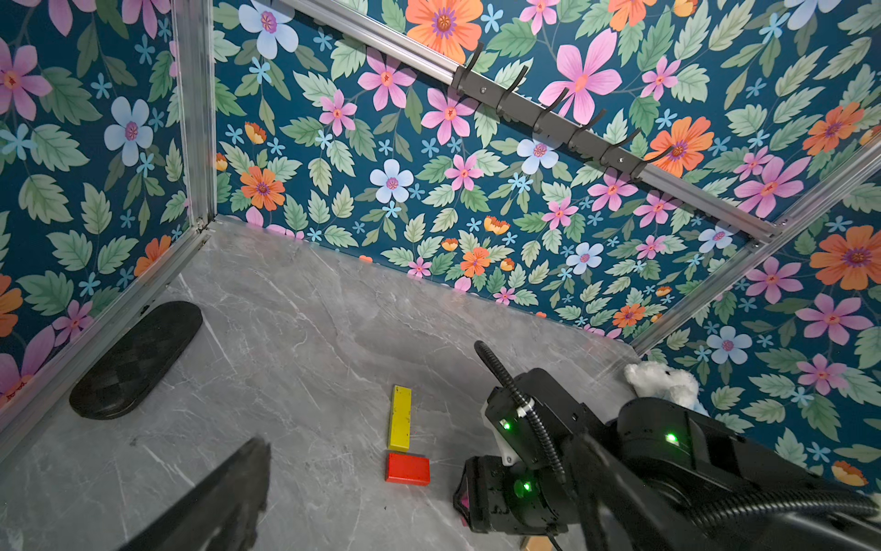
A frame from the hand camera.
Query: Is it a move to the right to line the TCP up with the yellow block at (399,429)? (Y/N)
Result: N
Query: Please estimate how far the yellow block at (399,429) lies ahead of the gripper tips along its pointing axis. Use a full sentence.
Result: Along the gripper's pointing direction, the yellow block at (399,429) lies ahead of the fingertips by 0.245 meters.
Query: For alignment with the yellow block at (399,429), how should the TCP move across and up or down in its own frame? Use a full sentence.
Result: To center the yellow block at (399,429) on the tool axis, the gripper moves 0.039 meters to the left and 0.301 meters down.
